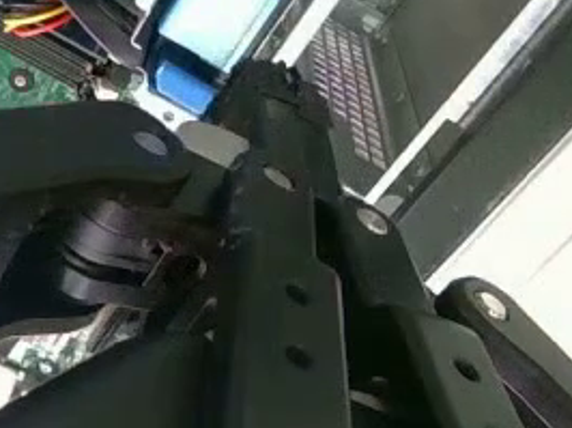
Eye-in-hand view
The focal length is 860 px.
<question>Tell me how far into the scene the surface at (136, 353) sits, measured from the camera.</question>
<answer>0.083 metres</answer>
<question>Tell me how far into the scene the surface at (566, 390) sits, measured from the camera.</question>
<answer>0.109 metres</answer>
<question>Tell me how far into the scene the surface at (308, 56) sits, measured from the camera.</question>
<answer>0.303 metres</answer>
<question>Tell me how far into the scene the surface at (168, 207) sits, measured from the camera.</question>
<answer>0.109 metres</answer>
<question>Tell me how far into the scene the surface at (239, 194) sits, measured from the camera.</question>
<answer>0.111 metres</answer>
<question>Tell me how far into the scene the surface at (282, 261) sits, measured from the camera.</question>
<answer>0.096 metres</answer>
